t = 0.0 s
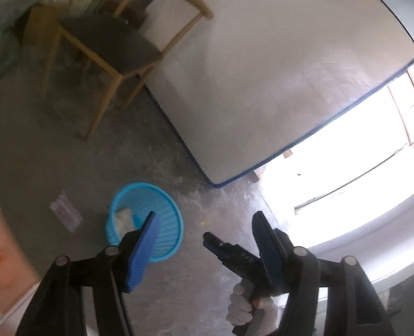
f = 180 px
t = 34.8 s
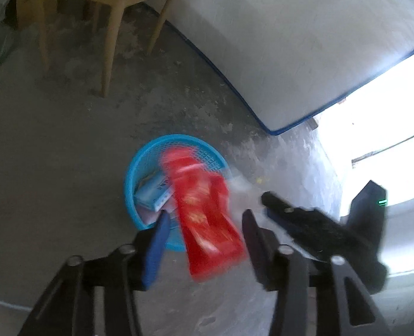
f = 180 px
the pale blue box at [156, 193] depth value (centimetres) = 45.4
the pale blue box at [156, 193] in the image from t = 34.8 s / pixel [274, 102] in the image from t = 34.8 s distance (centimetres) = 67.6
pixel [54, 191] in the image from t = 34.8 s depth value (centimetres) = 38.4
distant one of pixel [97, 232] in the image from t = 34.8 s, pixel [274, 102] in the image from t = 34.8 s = pixel [274, 102] in the image from t = 34.8 s
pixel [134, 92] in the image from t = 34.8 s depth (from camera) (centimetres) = 60.0
